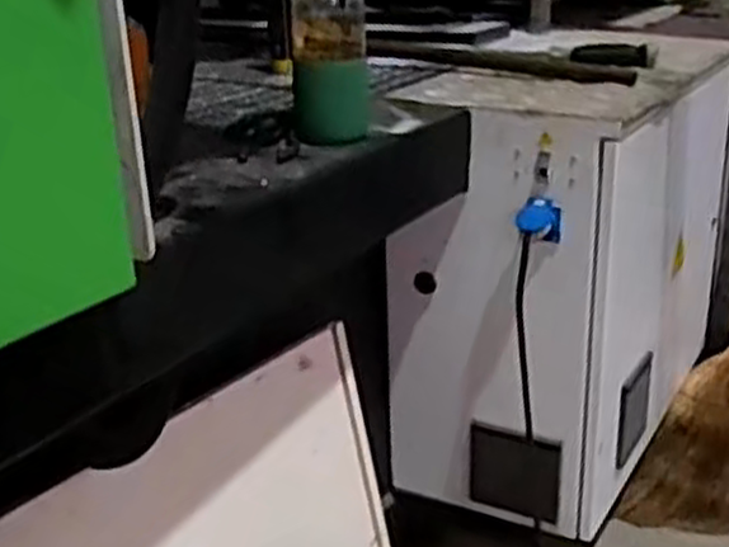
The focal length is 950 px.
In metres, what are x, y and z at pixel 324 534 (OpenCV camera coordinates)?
(-0.052, 0.341, 1.225)

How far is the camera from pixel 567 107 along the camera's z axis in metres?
1.24

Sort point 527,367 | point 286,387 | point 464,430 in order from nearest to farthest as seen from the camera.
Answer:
1. point 286,387
2. point 527,367
3. point 464,430

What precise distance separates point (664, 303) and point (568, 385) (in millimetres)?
374

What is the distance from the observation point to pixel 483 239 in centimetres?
130.5

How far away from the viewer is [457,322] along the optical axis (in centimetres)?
138.0

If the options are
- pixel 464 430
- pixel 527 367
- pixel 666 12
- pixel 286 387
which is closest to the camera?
pixel 286 387

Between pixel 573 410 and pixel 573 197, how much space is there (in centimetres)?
30.7

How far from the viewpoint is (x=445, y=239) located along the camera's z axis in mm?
1337

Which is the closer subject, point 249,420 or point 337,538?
point 249,420

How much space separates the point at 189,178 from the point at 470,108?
0.45m

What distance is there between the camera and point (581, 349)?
4.209 feet

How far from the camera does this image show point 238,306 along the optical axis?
0.95m

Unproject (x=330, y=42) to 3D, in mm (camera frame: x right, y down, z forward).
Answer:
(-37, -257, 1063)

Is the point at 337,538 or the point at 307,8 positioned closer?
the point at 307,8

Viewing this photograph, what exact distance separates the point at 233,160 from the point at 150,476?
1.119ft

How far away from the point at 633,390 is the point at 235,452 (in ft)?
2.15

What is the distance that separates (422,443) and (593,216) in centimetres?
47.7

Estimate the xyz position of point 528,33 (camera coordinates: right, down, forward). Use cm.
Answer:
(33.8, -49.2, 194.3)

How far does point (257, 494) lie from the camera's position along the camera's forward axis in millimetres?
1128

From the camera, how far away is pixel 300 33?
109.6cm

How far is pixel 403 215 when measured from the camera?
125.7 centimetres

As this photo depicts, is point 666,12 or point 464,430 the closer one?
point 464,430
